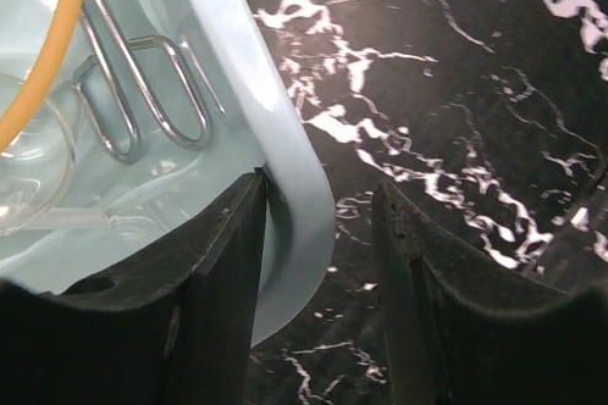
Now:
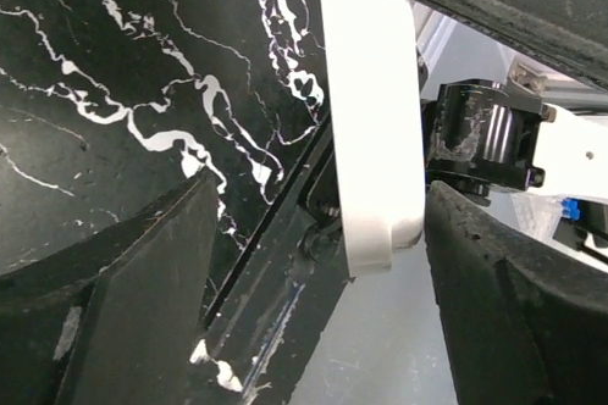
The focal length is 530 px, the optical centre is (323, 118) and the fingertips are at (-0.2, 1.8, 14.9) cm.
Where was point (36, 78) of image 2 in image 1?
out of view
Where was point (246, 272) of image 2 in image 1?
out of view
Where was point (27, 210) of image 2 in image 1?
[458, 61]
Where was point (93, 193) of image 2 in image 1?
[508, 52]
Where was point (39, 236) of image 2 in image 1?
[466, 84]
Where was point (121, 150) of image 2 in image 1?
[532, 13]
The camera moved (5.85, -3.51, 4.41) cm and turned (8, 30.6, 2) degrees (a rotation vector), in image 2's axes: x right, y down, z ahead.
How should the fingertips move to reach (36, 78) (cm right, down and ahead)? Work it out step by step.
In image 1: out of view, so can't triangulate
Depth by eye ≈ 26.0 cm
Right of the camera ≈ -14.3 cm
Down from the camera ≈ -2.0 cm
From the fingertips = (right, down, depth) - fingertips = (-14.3, -2.0, 26.0) - (-0.2, 1.8, 14.9) = (-14.1, -3.8, 11.1) cm
Between the fingers? no
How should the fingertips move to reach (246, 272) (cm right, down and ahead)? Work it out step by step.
In image 1: out of view, so can't triangulate
Depth by eye ≈ 38.2 cm
Right of the camera = (x - centre x) * depth / focal length = (246 - 323) * 38.2 / 530 = -5.5 cm
Down from the camera = (y - centre y) * depth / focal length = (272 - 118) * 38.2 / 530 = 11.1 cm
From the fingertips = (right, down, depth) - fingertips = (-5.5, 11.1, 38.2) - (-0.2, 1.8, 14.9) = (-5.3, 9.3, 23.3) cm
Between the fingers? no
